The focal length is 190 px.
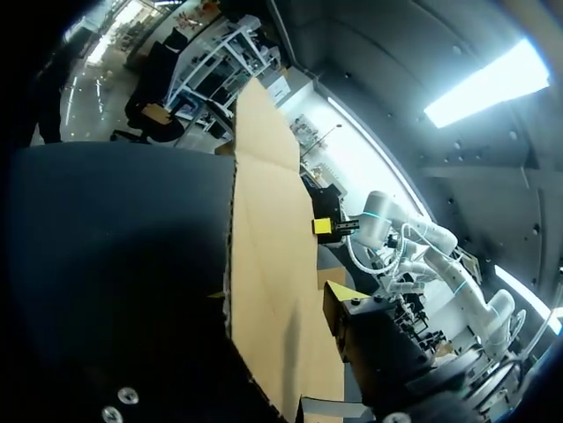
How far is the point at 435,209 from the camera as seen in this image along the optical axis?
3.639 meters

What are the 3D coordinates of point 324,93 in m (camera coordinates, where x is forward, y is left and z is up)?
(4.060, -1.078, 3.112)

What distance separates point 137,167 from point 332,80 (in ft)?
16.394

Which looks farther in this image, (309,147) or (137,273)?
(309,147)

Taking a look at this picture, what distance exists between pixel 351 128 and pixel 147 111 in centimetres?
460.6

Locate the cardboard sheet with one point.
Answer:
(268, 247)

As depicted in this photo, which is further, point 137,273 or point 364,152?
point 364,152

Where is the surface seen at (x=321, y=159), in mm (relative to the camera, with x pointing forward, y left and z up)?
(4554, -1018, 1340)

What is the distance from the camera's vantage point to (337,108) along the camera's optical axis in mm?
4004

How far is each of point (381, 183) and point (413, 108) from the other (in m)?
2.270

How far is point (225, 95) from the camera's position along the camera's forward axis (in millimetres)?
2710

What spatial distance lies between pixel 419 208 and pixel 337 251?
4495mm

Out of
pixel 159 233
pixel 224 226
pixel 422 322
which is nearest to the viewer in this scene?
pixel 159 233

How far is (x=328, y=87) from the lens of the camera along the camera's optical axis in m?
3.789

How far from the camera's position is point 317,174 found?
4559 mm

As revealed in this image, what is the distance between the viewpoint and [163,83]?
3.257 ft

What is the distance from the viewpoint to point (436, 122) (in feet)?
4.713

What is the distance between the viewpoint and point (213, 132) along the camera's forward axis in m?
3.196
